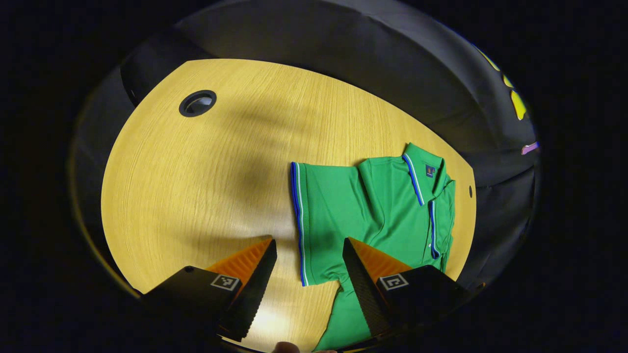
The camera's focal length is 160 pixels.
depth of point (423, 129) = 0.288 metres
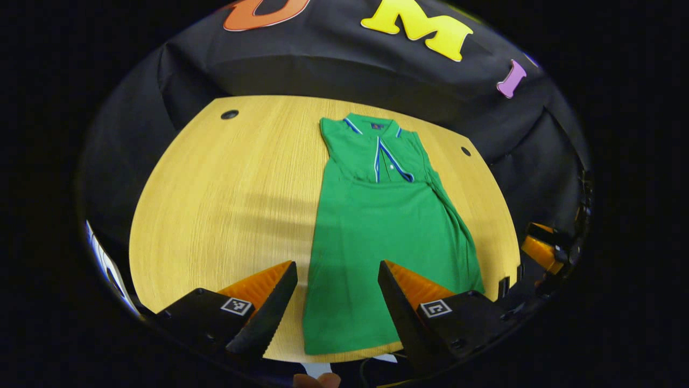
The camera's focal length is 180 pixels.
depth of the green shirt at pixel (387, 237) = 0.248 metres
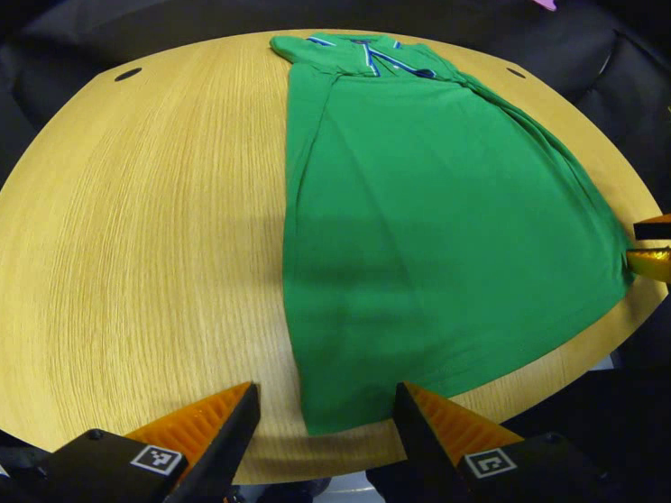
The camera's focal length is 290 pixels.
depth of point (396, 353) = 0.133 metres
